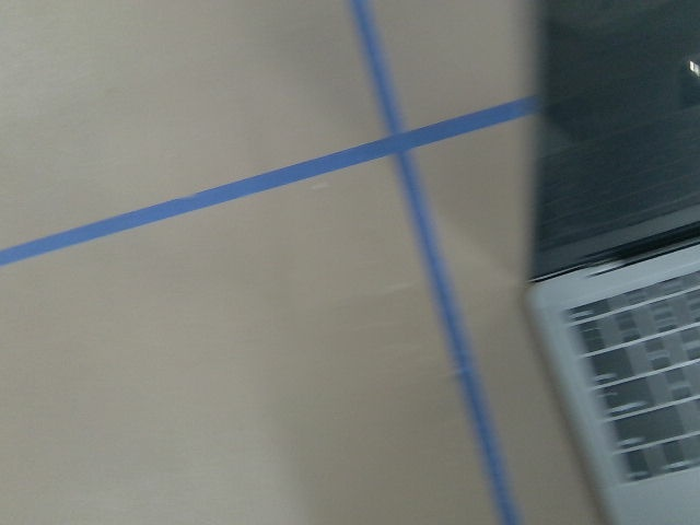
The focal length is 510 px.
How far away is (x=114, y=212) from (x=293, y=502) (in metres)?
0.216

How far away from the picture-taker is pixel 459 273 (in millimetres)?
295

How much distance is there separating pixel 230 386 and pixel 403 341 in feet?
0.369

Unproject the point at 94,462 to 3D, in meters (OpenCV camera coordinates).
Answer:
(-0.169, 0.131, 0.335)

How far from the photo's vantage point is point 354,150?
11.84 inches

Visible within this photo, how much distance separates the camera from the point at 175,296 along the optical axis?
32.1cm

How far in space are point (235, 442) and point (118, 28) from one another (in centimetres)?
27.1

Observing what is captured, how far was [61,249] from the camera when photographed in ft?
1.086

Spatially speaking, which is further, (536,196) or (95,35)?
(95,35)

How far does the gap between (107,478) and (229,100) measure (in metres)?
0.258

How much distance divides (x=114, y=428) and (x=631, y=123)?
364mm

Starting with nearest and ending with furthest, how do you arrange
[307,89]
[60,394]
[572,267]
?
1. [572,267]
2. [307,89]
3. [60,394]

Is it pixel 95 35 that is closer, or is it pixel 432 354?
pixel 432 354

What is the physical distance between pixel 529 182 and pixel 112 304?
269 millimetres

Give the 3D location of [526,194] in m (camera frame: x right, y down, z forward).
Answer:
(0.100, -0.040, 0.288)

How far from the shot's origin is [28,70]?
12.93 inches

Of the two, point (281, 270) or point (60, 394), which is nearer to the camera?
point (281, 270)

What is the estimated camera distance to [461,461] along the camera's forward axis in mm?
300

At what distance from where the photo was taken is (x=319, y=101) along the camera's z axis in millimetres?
302

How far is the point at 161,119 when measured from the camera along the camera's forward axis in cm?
31.7

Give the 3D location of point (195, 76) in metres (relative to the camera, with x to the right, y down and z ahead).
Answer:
(-0.095, -0.116, 0.313)

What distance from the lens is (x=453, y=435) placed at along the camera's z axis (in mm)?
300

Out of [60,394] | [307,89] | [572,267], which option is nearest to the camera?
[572,267]
